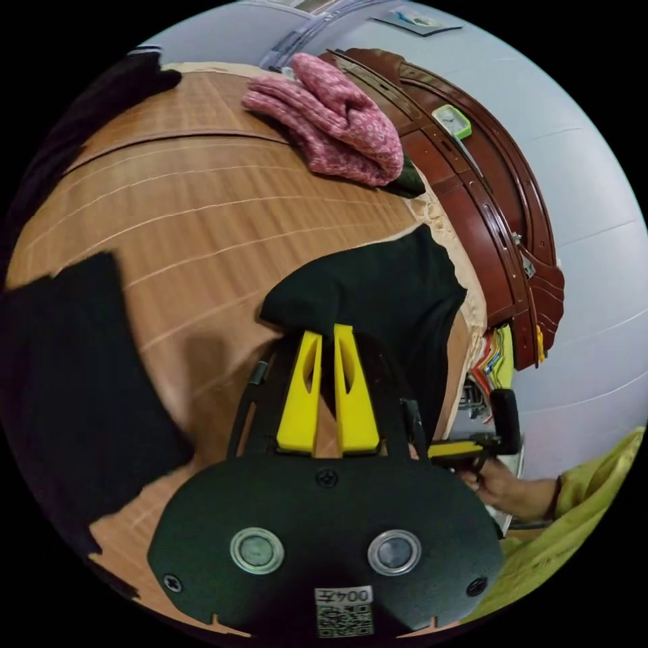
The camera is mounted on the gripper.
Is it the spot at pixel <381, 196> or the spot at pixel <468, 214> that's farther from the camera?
the spot at pixel <468, 214>
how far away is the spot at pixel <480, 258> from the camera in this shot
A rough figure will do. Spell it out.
seven hundred seventy-five millimetres
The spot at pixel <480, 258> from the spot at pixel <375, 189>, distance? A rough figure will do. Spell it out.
seven hundred millimetres
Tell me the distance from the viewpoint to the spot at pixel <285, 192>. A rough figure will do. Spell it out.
two hundred eighty-four millimetres
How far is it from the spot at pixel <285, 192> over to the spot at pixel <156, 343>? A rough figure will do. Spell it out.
three hundred ten millimetres
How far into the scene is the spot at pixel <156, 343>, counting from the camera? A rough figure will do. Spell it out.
one hundred forty-two millimetres
